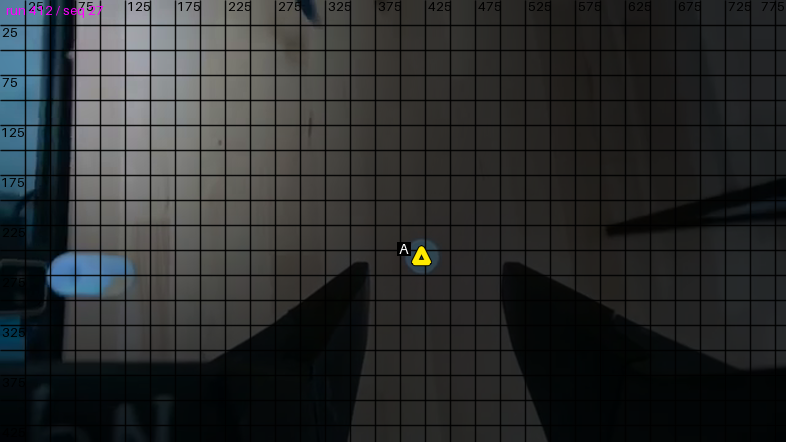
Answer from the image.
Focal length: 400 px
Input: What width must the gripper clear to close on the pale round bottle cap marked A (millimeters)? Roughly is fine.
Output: 34 mm.
